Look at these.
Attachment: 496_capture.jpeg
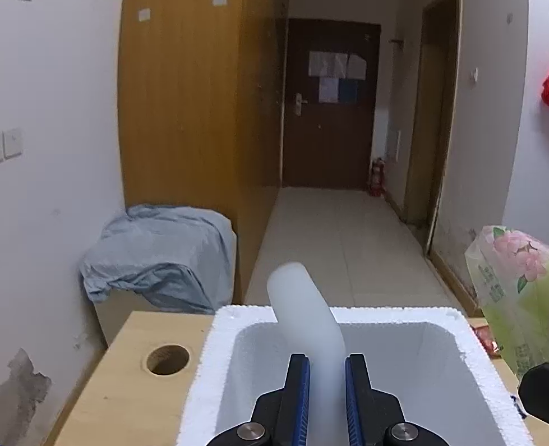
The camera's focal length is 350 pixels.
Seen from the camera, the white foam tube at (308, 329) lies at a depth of 0.13 m.
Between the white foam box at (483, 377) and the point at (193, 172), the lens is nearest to the white foam box at (483, 377).
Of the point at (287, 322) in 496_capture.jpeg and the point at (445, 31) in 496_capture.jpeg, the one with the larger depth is the point at (445, 31) in 496_capture.jpeg.
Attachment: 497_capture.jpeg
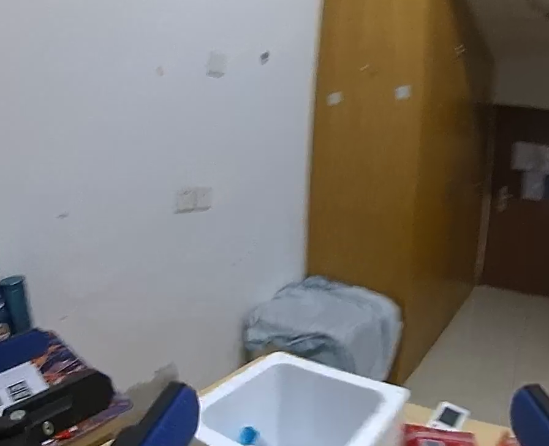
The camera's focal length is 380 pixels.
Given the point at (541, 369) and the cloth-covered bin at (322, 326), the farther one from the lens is the point at (541, 369).
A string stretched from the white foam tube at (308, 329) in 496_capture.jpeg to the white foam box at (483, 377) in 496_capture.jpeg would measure 0.12 m.
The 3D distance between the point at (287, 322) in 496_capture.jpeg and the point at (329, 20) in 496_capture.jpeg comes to 4.15 m.
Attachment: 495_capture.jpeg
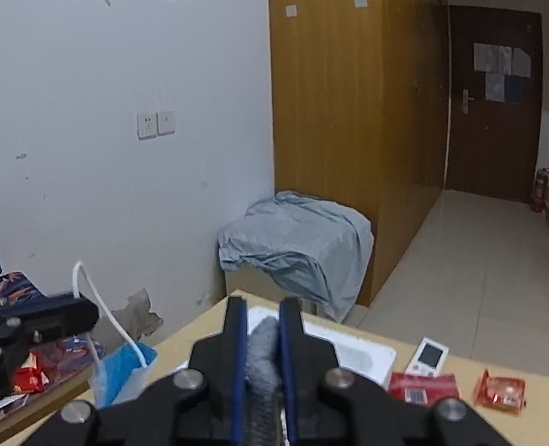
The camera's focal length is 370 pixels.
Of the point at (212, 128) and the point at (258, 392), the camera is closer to the point at (258, 392).
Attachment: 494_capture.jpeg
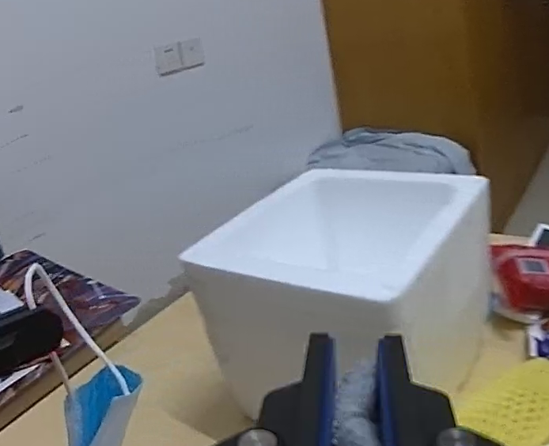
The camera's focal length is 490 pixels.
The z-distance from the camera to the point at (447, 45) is 1.57 m.
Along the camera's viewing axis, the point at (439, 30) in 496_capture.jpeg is 2.28 m out.
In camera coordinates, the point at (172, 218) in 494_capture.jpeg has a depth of 1.41 m.
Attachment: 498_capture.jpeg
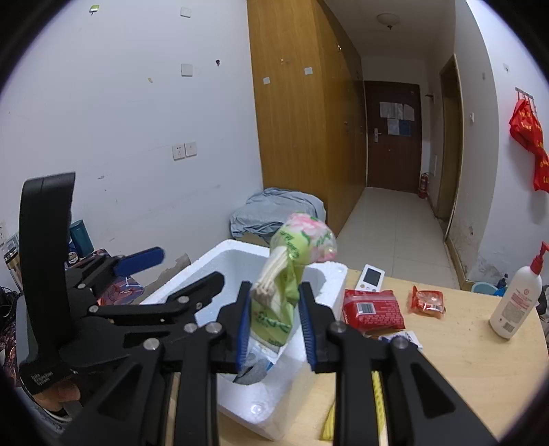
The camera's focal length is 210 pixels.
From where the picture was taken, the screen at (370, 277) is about 0.40 m away.
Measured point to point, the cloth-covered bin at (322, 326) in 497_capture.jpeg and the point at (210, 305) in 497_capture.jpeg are 0.47 m apart.
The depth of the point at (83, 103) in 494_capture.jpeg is 1.14 m.
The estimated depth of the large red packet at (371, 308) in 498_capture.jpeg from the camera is 0.28 m.
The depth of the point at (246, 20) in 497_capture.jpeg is 1.48 m.
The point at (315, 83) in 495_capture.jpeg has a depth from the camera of 1.68 m.
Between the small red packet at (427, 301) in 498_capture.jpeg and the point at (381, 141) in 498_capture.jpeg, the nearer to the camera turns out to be the small red packet at (427, 301) in 498_capture.jpeg.
